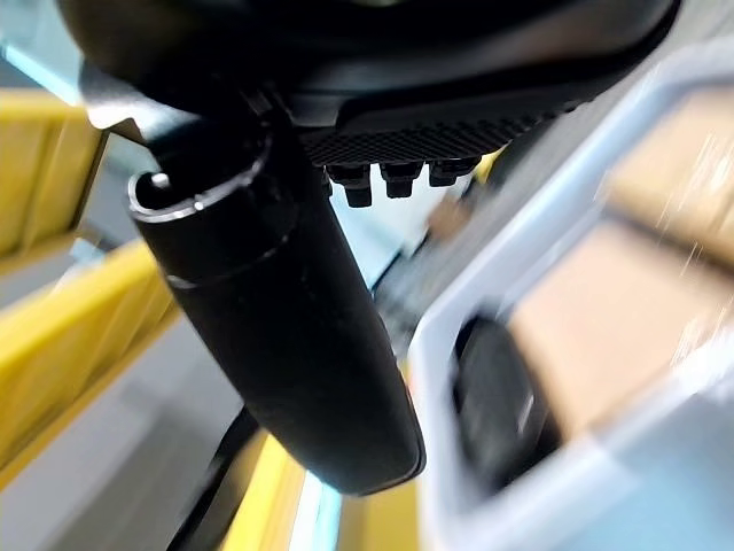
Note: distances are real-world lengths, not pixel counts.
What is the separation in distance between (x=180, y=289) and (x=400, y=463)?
67mm

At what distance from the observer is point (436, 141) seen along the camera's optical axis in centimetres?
6.5

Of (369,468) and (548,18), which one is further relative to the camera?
(369,468)

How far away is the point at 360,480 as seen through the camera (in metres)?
0.09

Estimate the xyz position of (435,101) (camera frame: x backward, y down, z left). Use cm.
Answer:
(-5.2, -2.8, -1.0)

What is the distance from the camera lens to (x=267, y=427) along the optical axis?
75mm

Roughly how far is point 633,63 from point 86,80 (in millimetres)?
75

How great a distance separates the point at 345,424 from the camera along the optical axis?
0.07 meters

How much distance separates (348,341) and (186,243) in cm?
3.1

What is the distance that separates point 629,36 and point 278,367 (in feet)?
0.23

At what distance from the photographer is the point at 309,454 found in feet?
0.26

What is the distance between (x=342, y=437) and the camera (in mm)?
77

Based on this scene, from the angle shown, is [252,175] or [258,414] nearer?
[252,175]

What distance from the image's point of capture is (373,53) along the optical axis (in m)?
0.04

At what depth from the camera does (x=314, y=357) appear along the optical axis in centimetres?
6.3

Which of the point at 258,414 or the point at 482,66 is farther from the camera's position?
the point at 258,414

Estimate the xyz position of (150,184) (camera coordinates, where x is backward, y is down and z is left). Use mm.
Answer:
(-52, -15, 32)

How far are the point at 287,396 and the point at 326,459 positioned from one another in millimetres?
24

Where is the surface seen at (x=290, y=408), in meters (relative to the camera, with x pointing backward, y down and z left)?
(-0.070, 0.024, 0.015)

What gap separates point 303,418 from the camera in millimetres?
72

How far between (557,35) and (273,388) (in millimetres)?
69
